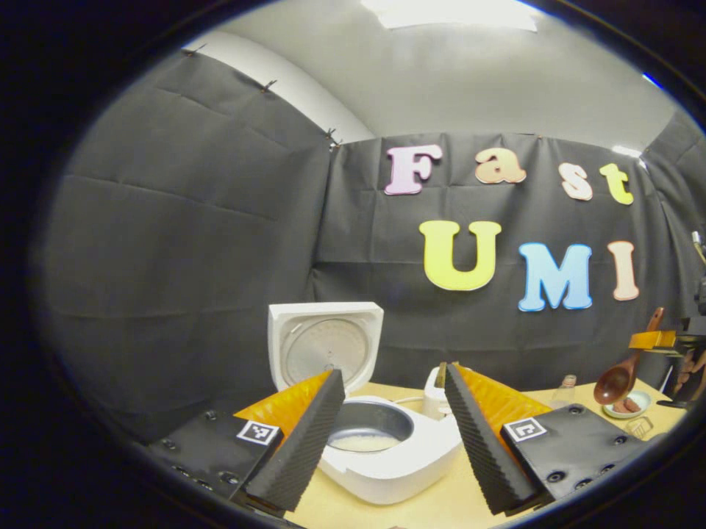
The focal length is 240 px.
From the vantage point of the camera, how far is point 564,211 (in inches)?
29.42

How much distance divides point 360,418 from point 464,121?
11.032 ft

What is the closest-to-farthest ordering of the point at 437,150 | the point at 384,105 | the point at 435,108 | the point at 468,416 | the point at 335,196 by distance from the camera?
the point at 468,416 < the point at 437,150 < the point at 335,196 < the point at 435,108 < the point at 384,105

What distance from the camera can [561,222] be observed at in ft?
2.47

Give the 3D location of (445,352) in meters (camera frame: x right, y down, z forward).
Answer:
(0.392, 0.442, 0.907)

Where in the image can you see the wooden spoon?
[617, 378]

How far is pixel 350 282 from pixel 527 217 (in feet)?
3.07

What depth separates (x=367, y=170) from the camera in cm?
129.2

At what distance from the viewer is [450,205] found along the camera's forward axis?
1.03 m

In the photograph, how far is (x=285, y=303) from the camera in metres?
1.08

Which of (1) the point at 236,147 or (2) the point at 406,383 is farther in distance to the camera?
(2) the point at 406,383

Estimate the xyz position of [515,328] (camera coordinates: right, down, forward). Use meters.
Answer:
(0.681, 0.313, 0.790)

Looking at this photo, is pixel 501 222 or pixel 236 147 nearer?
pixel 236 147

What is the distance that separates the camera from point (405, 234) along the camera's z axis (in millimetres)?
1096

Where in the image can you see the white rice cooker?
(393,459)

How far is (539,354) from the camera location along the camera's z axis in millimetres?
713

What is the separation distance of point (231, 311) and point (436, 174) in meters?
1.21

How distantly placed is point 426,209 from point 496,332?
73.2 centimetres

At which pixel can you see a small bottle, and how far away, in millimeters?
(568, 385), 297 millimeters

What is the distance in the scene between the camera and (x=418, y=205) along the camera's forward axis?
1.10 meters
